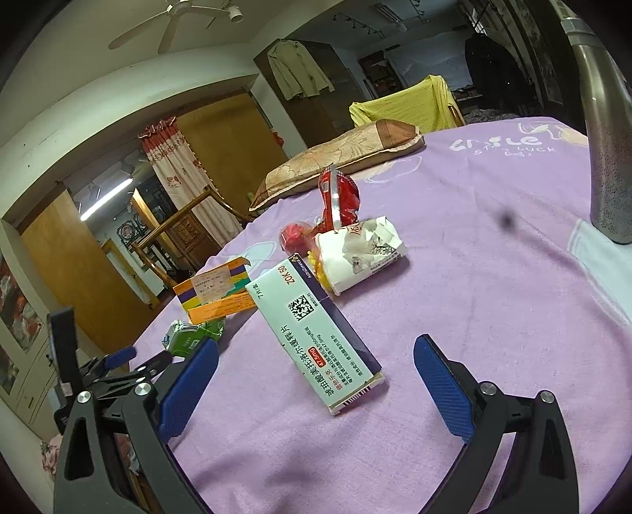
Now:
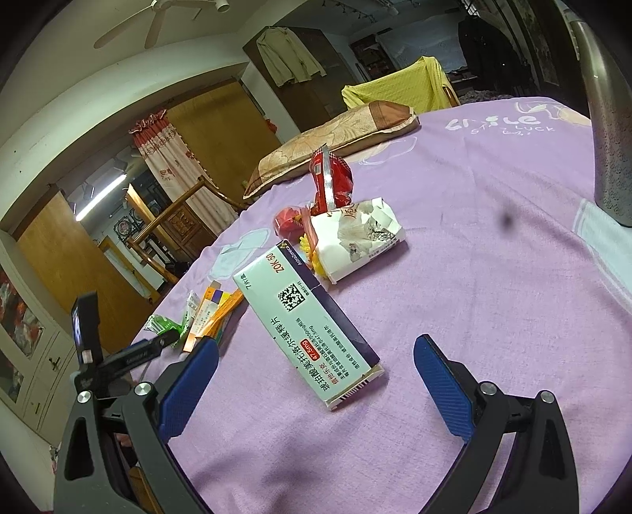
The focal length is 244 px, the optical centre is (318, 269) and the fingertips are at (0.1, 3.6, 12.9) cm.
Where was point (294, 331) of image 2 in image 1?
[302, 339]
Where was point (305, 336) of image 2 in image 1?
[313, 344]
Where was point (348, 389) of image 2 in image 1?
[351, 395]
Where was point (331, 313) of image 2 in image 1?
[338, 323]
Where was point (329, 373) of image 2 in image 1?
[334, 379]
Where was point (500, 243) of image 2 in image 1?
[498, 262]
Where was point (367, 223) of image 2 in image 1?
[371, 239]
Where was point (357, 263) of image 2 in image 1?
[360, 275]
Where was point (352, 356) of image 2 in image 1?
[356, 364]
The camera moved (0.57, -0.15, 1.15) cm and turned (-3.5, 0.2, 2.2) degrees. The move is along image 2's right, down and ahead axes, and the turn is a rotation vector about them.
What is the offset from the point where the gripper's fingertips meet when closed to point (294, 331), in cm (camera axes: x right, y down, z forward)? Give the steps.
In image 1: (302, 339)
Lens distortion: small
Without the rotation = (302, 339) rotated by (3.5, -0.2, -2.2) degrees = (304, 324)
Shift in x = 304 - 294 = 10 px
Pixels from centre = 304 - 318 = -14 px
Depth = (focal length × move right - pixels from centre × move ahead) / shift = (244 × 0.57 - (-14) × 1.15) / 10 = (139.08 - (-16.1)) / 10 = 155.18 / 10 = 15.5 cm
Right of the camera = (x - centre x) × depth / focal length = (294 - 318) × 15.5 / 244 = -1.5 cm
Down from the camera = (y - centre y) × depth / focal length = (331 - 269) × 15.5 / 244 = 3.9 cm
From the fingertips = (right, down, depth) - fingertips = (-1.5, 3.9, 15.5) - (0.1, 3.6, 12.9) = (-1.6, 0.3, 2.6) cm
Is that point where the fingertips would close? no
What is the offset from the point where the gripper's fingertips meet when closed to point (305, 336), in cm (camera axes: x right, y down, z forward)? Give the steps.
In image 1: (313, 344)
Lens distortion: small
Without the rotation = (313, 344) rotated by (3.5, -0.2, -2.2) degrees = (315, 328)
Shift in x = 315 - 305 = 10 px
Pixels from centre = 315 - 318 = -3 px
Depth = (focal length × move right - pixels from centre × move ahead) / shift = (244 × 0.57 - (-3) × 1.15) / 10 = (139.08 - (-3.45)) / 10 = 142.53 / 10 = 14.3 cm
Right of the camera = (x - centre x) × depth / focal length = (305 - 318) × 14.3 / 244 = -0.8 cm
Down from the camera = (y - centre y) × depth / focal length = (336 - 269) × 14.3 / 244 = 3.9 cm
From the fingertips = (right, down, depth) - fingertips = (-0.8, 3.9, 14.3) - (0.1, 3.6, 12.9) = (-0.9, 0.3, 1.4) cm
Is that point where the fingertips would close? maybe
